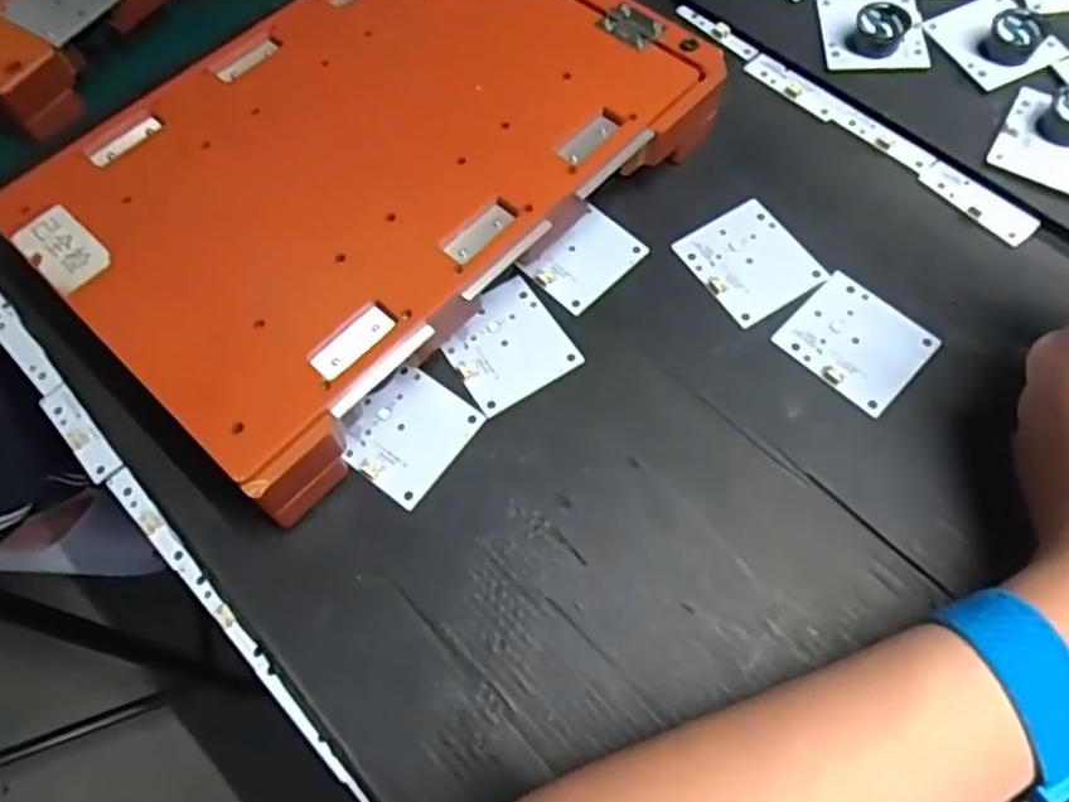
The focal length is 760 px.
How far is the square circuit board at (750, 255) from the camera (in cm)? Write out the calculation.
Edges: (713, 220), (788, 304)
Actual size ≈ 4.5 cm
Size in the image = √((788 − 713)² + (304 − 220)²) = 113 px
Depth = focal length × actual size / size in the image = 760 × 4.5 / 113 = 30.3 cm
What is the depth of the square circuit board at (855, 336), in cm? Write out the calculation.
Edges: (805, 302), (910, 382)
Actual size ≈ 5.1 cm
Size in the image = √((910 − 805)² + (382 − 302)²) = 132 px
Depth = focal length × actual size / size in the image = 760 × 5.1 / 132 = 29.4 cm
